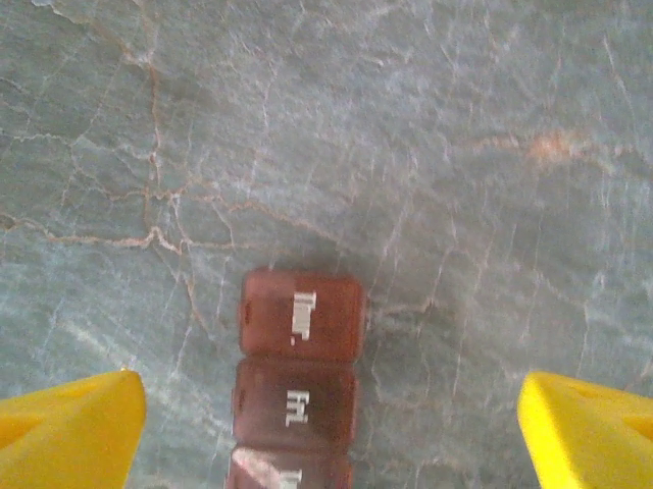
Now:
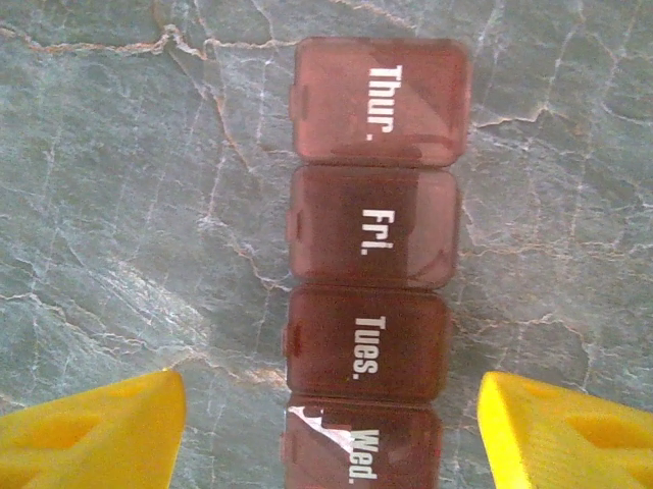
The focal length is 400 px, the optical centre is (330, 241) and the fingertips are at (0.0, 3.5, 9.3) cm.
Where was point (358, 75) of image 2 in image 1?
[286, 297]
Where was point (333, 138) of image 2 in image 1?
[267, 340]
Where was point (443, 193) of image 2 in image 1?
[345, 382]
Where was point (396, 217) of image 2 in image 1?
[310, 399]
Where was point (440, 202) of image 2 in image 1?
[343, 389]
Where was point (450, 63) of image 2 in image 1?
[350, 292]
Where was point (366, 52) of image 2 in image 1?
[292, 281]
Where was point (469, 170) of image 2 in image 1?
[376, 346]
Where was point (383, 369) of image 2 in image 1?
out of view
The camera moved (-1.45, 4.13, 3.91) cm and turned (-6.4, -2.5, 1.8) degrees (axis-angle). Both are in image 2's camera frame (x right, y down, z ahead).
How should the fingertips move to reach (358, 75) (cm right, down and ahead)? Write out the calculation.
In image 1: (286, 297)
Lens distortion: small
Without the rotation = (286, 297) rotated by (6.4, 2.5, -1.8) degrees = (305, 253)
Shift in y = 253 - 75 = 178 px
Pixels from centre = 253 - 241 = 12 px
Depth = (focal length × move down - pixels from centre × move ahead) / shift = (400 × 4.13 - 12 × 3.91) / 178 = (1652 - 46.92) / 178 = 1605.08 / 178 = 9.0 cm
Right of the camera = (x - centre x) × depth / focal length = (358 - 330) × 9.0 / 400 = 0.6 cm
Down from the camera = (y - centre y) × depth / focal length = (75 - 241) × 9.0 / 400 = -3.7 cm
From the fingertips = (right, down, depth) - fingertips = (0.6, -3.7, 9.0) - (0.0, 3.5, 9.3) = (0.6, -7.2, -0.3) cm
Would the fingertips close on that exact spot? no
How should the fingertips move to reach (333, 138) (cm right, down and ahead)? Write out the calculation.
In image 1: (267, 340)
Lens distortion: small
Without the rotation = (267, 340) rotated by (6.4, 2.5, -1.8) degrees = (288, 295)
Shift in y = 295 - 138 = 157 px
Pixels from centre = 295 - 241 = 54 px
Depth = (focal length × move down - pixels from centre × move ahead) / shift = (400 × 4.13 - 54 × 3.91) / 157 = (1652 - 211.14) / 157 = 1440.86 / 157 = 9.2 cm
Right of the camera = (x - centre x) × depth / focal length = (333 - 330) × 9.2 / 400 = 0.1 cm
Down from the camera = (y - centre y) × depth / focal length = (138 - 241) × 9.2 / 400 = -2.4 cm
From the fingertips = (right, down, depth) - fingertips = (0.1, -2.4, 9.2) - (0.0, 3.5, 9.3) = (0.1, -5.9, -0.1) cm
Would the fingertips close on that exact spot? no
